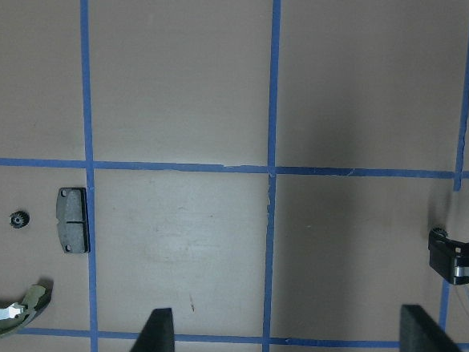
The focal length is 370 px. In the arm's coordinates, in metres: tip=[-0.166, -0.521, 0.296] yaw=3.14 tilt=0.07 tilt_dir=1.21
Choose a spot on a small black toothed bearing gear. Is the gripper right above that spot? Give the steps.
Small black toothed bearing gear: pixel (18, 219)
Going straight down, the gripper lands at: (271, 185)
Gap right in the image ≈ -0.316 m
Gap up in the image ≈ -0.040 m
Image right, in the arm's axes = (cos(yaw), sin(yaw)) = (cos(3.14), sin(3.14)) = (-1.000, 0.002)
Image up, in the arm's axes = (-sin(yaw), cos(yaw)) = (-0.002, -1.000)
Move = gap right × image right + gap up × image up = -0.316 × (-1.000, 0.002) + (-0.040) × (-0.002, -1.000) = (0.316, 0.039) m
New position = tip + move = (-0.166, -0.521) + (0.316, 0.039) = (0.150, -0.482) m
Distance to move = √(0.316² + 0.039²) = 0.318 m
Lined up (within 0.02 m)? 0.318 ≥ 0.02, so no
